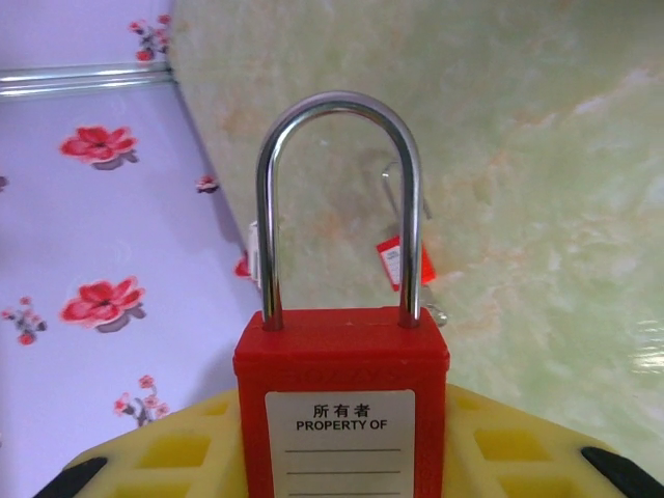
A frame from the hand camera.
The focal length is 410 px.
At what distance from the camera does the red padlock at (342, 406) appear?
7.2 cm.

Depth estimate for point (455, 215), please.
That's 30.4 cm.

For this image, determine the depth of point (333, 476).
Roughly 7.6 cm from the viewpoint.

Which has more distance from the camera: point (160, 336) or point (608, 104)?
My answer is point (160, 336).

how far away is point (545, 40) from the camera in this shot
It's 21.9 cm away.

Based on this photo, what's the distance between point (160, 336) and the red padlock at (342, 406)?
About 66.8 cm apart.

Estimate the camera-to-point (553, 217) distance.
About 24.5 cm from the camera.

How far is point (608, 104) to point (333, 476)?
Roughly 22.4 cm in a straight line.

